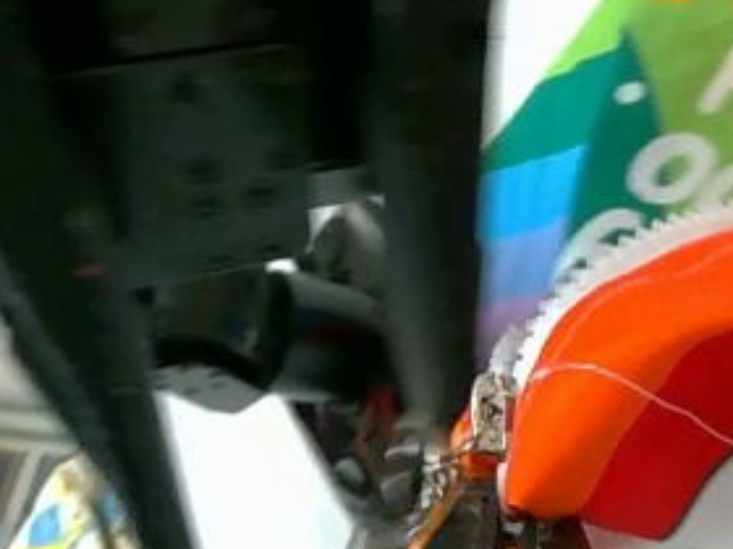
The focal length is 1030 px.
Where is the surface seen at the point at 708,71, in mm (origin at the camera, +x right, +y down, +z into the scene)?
(102, -61, 302)

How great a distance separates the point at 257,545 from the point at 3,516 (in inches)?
21.06

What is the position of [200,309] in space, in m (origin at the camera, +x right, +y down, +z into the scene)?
(-0.070, 0.016, 0.466)

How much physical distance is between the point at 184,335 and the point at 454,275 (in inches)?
12.30

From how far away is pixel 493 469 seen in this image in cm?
14.1

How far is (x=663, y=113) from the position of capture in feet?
1.018

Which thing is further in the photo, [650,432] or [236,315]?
[236,315]

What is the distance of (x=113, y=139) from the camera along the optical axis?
18.8 centimetres

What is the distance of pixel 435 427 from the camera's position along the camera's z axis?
17.1 centimetres

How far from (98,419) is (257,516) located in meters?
0.506

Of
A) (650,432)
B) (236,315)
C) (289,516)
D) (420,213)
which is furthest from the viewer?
(289,516)

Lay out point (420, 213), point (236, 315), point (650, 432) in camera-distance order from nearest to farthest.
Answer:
point (650, 432)
point (420, 213)
point (236, 315)

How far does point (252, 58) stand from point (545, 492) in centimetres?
9.5

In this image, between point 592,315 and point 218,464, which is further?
point 218,464

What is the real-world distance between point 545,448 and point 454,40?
6.5 centimetres

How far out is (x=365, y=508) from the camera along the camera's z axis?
0.536m

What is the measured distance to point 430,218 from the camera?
6.36 inches

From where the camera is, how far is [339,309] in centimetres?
51.7

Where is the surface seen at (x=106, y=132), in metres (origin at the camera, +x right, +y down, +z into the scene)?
(-0.043, -0.023, 0.186)

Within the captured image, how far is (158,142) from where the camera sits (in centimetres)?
19.1

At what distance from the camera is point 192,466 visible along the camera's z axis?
2.454 feet

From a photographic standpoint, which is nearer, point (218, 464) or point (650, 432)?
point (650, 432)

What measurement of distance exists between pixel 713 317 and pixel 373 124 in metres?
0.061
